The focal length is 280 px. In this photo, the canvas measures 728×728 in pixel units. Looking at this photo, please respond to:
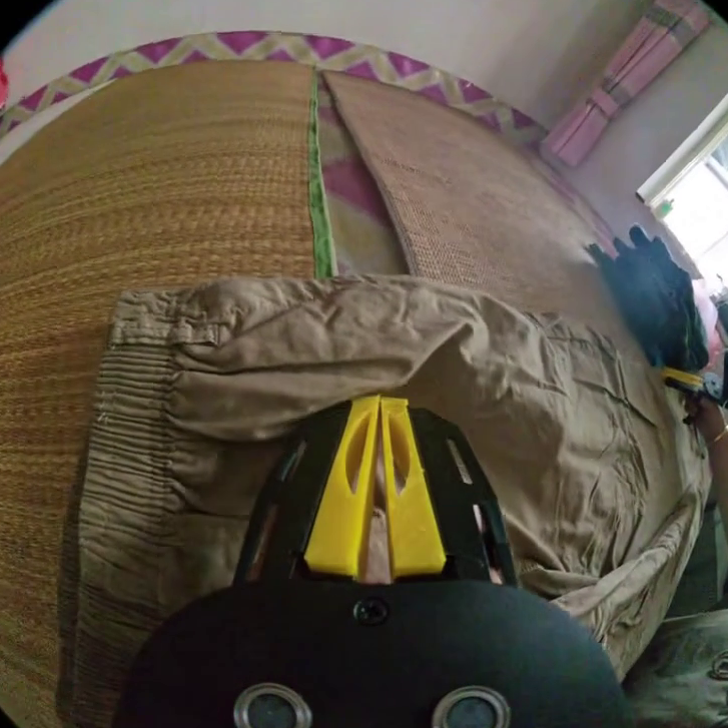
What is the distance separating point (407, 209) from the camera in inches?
14.32

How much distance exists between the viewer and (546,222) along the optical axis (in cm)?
60.9

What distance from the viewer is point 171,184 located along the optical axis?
251 mm

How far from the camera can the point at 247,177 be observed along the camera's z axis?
289 millimetres

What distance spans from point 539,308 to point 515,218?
0.955ft

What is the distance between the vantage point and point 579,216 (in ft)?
2.963

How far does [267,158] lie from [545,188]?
3.623 feet

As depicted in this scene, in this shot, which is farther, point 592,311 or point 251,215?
point 592,311

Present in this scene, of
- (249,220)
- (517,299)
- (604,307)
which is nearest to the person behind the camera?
(249,220)

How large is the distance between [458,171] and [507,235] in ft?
0.751

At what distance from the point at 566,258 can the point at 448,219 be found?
363 millimetres

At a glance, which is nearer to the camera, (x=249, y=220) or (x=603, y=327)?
(x=249, y=220)

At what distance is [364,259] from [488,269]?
18.5cm

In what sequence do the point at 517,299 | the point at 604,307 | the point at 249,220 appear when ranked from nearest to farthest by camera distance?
the point at 249,220 < the point at 517,299 < the point at 604,307

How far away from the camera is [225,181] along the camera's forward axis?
0.902 ft

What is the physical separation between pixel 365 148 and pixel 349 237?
29.3cm

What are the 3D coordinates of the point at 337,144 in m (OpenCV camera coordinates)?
(-0.054, -0.403, 0.434)

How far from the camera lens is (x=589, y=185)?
1265 mm

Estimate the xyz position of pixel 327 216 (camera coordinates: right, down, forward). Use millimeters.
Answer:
(-41, -162, 289)

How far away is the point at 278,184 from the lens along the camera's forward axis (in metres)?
0.297

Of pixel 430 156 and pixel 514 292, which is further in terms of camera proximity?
pixel 430 156

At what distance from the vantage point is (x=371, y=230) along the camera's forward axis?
1.055 ft

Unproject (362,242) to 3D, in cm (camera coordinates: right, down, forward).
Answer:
(-0.2, -13.7, 30.5)
